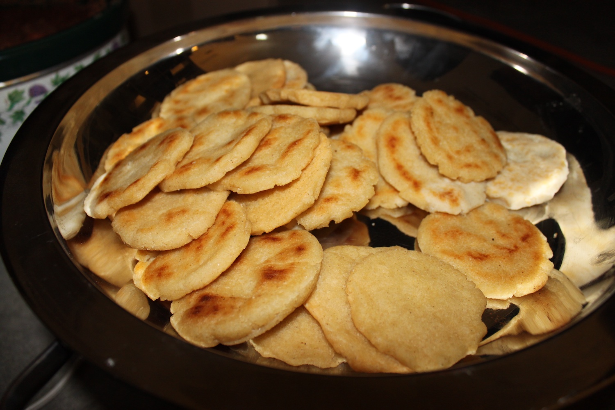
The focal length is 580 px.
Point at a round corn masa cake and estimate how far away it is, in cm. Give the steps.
Location: (251, 290)
Endpoints: (181, 336), (319, 244)
Span in pixels = sqrt((319 - 181)**2 + (336 - 244)**2) = 166 px
True span ~ 8.5 cm
Distance = focal length * true span / span in pixels = 580 * 8.5 / 166 = 29.7 cm
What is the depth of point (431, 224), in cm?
36.2
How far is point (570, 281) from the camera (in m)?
0.33
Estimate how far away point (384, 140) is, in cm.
39.1
